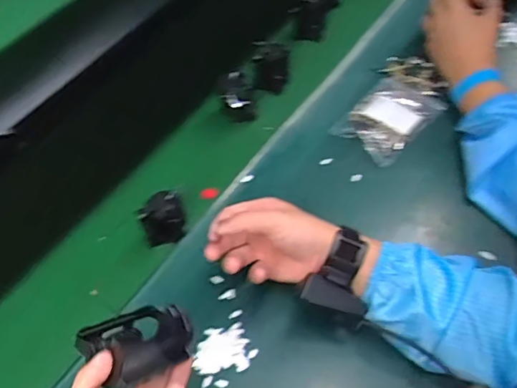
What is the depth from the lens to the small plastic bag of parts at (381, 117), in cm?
70.1
